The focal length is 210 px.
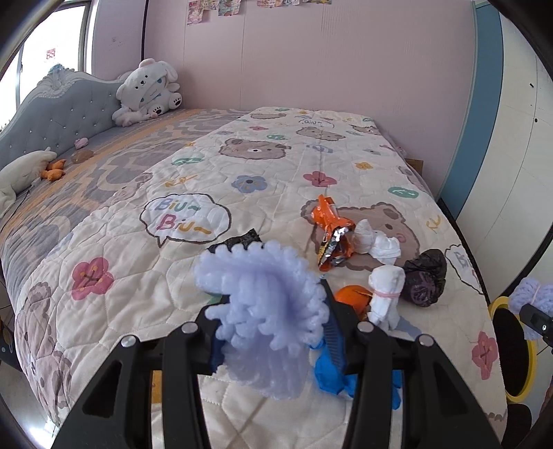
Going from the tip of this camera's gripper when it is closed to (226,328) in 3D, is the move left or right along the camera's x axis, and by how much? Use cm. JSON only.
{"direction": "left", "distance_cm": 2.0}

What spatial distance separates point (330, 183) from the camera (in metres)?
0.50

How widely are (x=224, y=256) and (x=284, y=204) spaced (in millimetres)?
316

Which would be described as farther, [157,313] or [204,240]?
[204,240]

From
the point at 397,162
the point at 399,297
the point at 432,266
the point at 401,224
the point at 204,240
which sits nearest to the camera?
the point at 432,266

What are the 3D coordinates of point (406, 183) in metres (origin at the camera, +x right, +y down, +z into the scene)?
(0.391, -0.153, 0.539)

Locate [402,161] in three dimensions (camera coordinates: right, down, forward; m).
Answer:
(0.523, -0.307, 0.733)

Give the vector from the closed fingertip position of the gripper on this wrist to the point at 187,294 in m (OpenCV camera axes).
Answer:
(-0.111, 0.039, 0.111)

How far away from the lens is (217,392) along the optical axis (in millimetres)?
151

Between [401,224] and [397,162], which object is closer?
[401,224]

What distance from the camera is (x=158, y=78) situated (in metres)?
1.22

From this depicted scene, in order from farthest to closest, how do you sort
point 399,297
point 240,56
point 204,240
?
point 240,56, point 204,240, point 399,297

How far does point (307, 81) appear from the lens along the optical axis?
4.122 feet

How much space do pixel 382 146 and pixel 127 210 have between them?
39.63 inches

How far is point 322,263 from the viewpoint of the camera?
0.27 m

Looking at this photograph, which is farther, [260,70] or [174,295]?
[260,70]

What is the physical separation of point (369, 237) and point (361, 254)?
0.03m

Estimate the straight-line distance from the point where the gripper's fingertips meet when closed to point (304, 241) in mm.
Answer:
201

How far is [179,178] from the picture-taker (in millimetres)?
480

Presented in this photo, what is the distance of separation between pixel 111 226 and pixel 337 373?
0.42m

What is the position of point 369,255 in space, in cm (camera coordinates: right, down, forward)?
(14.7, 3.2, 31.1)

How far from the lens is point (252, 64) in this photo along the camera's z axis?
1.25m

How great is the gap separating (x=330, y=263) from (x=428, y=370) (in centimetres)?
23.2

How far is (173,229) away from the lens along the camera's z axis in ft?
1.07

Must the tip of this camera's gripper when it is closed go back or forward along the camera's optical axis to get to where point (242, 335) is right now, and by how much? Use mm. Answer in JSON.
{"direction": "back", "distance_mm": 56}

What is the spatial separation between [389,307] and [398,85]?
1609mm

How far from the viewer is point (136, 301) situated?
0.22 m
